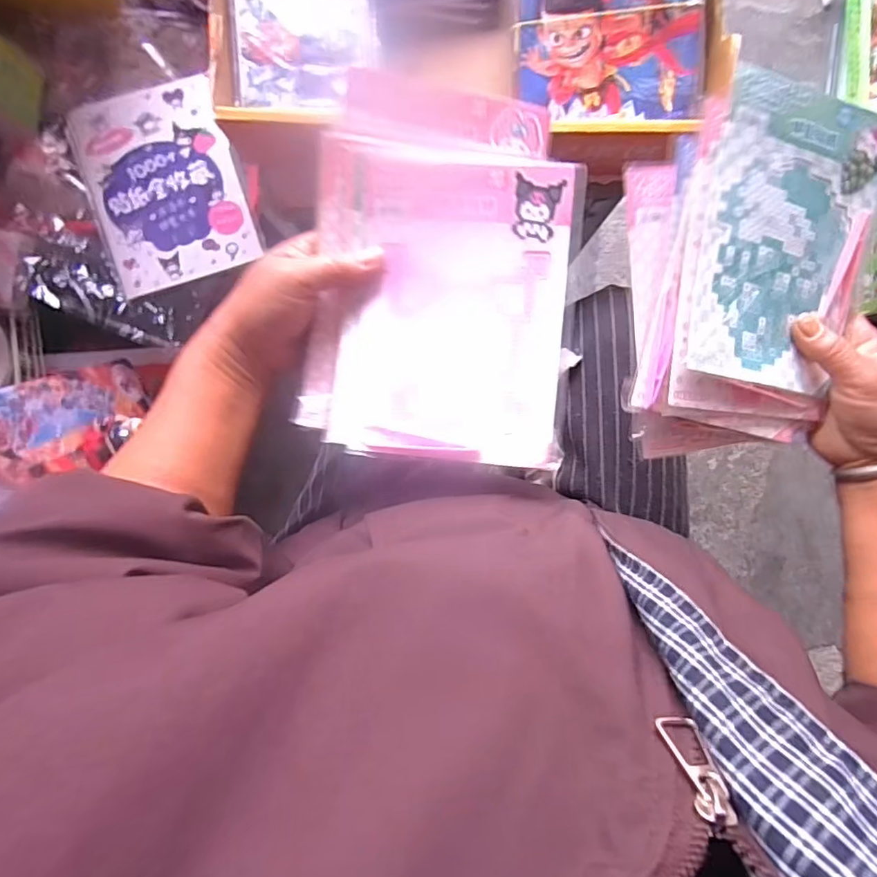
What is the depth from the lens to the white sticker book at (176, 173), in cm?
55.4
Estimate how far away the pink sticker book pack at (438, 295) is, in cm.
33.3
